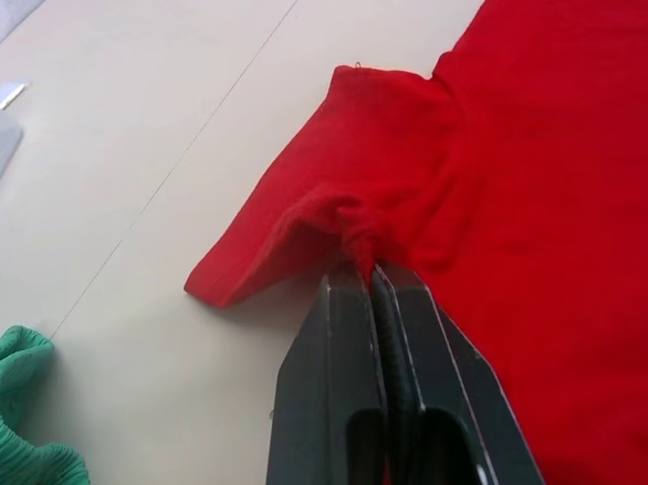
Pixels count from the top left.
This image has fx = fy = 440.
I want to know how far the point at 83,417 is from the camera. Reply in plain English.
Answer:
0.163 meters, roughly.
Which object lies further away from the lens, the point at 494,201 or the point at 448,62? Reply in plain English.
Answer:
The point at 448,62 lies farther out.
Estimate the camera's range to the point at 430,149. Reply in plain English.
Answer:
0.177 meters or so.
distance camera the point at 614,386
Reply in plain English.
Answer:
It's roughly 0.115 meters from the lens.
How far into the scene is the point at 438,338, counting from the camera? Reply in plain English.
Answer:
0.066 meters, roughly.
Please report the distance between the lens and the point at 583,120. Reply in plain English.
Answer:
0.171 meters from the camera.
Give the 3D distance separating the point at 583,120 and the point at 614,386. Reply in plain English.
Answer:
I'd say 0.105 meters.
